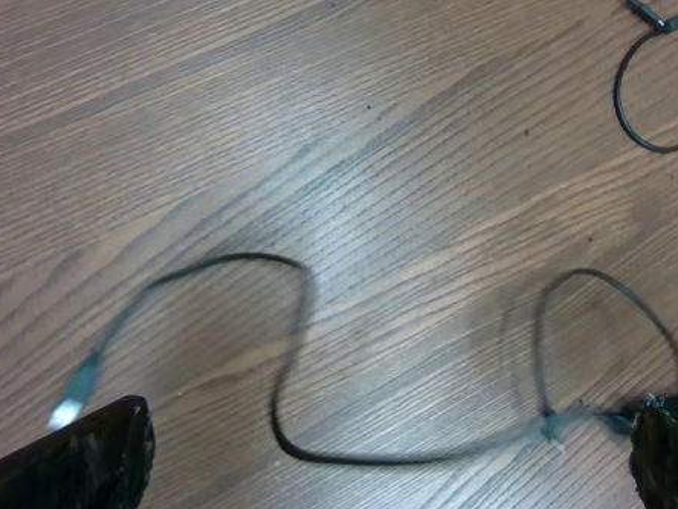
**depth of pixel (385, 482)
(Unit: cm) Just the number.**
38.6

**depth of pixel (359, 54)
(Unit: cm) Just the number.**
39.7

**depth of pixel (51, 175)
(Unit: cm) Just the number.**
37.3

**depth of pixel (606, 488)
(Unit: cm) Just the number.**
40.3

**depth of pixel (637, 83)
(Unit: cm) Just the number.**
41.9

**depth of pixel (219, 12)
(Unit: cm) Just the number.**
38.8

